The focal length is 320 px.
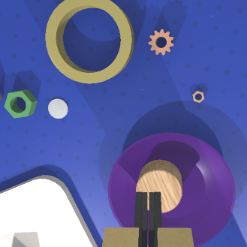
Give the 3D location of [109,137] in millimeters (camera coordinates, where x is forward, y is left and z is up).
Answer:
(421, 17, -18)

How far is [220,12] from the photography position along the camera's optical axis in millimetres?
364

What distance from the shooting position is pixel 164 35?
14.10 inches

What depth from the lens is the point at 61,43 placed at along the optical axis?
394 mm

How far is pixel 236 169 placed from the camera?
40.4 centimetres

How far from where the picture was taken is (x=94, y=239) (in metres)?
0.459

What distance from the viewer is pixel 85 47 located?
398mm

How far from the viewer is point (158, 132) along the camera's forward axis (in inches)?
16.10

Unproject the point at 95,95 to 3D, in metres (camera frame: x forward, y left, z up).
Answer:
(0.411, 0.035, 0.035)

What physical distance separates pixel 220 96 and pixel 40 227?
0.996 ft

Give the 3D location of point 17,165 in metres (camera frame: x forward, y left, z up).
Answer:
(0.451, 0.142, -0.056)

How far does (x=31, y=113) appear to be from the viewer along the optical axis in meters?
0.423

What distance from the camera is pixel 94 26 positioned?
39.0 centimetres
